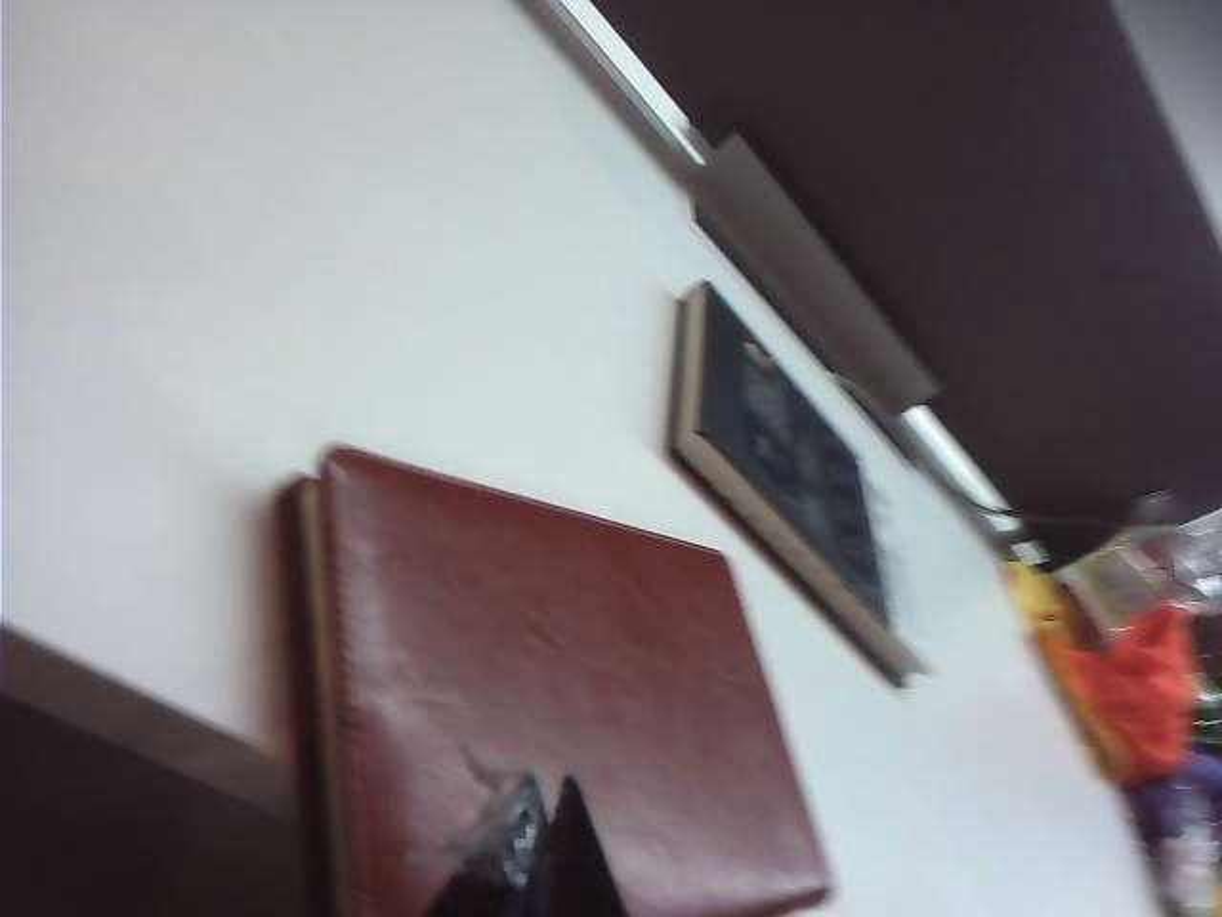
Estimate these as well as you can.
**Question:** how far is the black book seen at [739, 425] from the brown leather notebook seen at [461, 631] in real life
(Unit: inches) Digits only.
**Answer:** 11.2

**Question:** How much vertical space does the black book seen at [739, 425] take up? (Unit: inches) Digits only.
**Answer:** 1.0

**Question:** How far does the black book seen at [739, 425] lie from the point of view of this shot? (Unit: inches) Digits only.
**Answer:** 19.5

